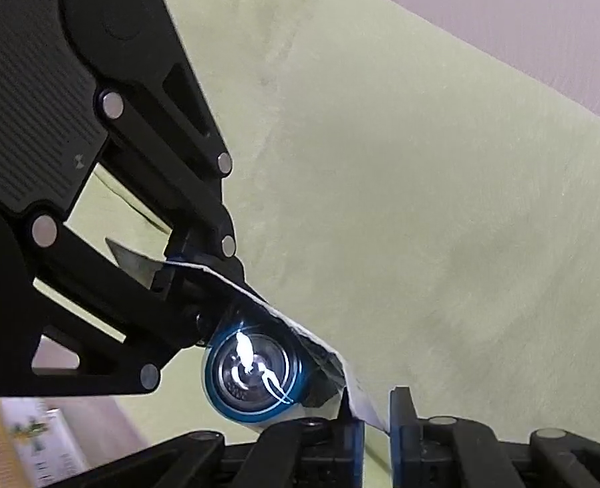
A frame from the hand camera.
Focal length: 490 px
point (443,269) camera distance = 0.47 meters.
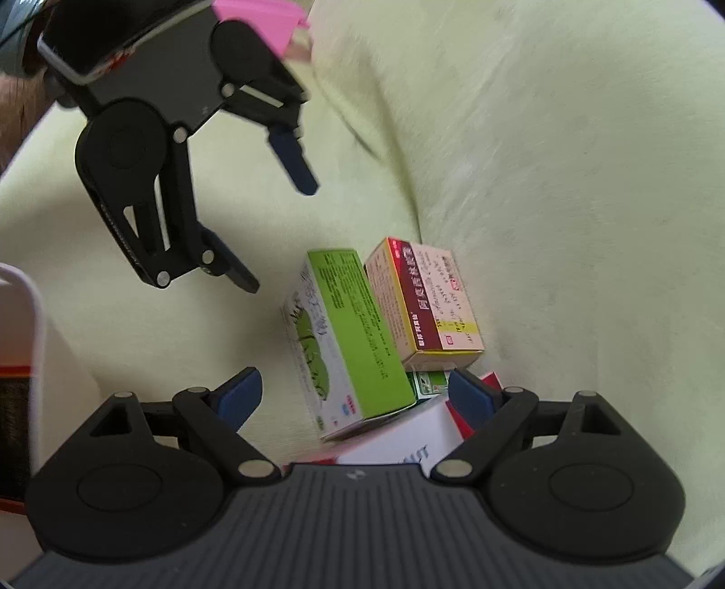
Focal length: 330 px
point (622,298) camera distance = 0.16 meters.
